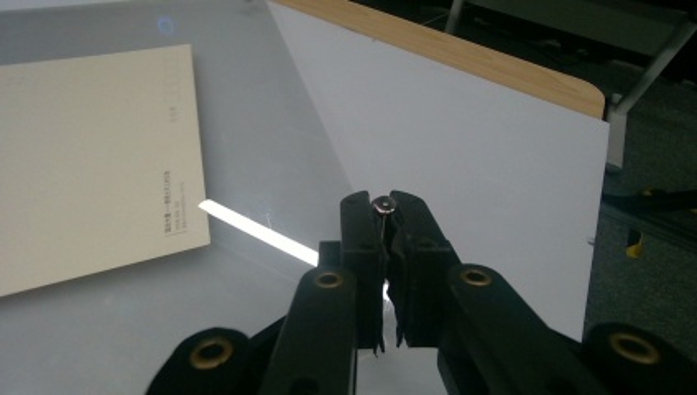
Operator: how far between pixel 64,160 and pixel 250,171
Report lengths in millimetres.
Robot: 105 millimeters
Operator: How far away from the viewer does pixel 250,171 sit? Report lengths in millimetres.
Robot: 211 millimeters
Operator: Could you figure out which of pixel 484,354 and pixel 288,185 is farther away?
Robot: pixel 288,185
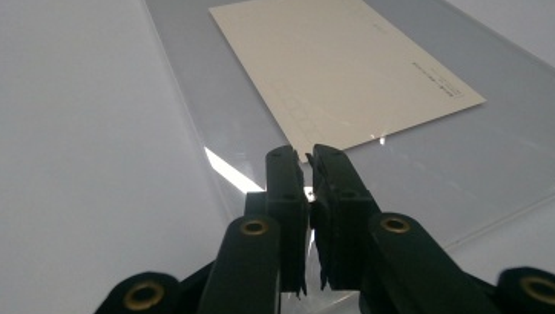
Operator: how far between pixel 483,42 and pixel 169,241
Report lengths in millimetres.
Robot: 280 millimeters
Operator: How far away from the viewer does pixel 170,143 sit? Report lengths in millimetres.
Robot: 195 millimeters
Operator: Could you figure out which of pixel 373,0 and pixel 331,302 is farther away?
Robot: pixel 373,0
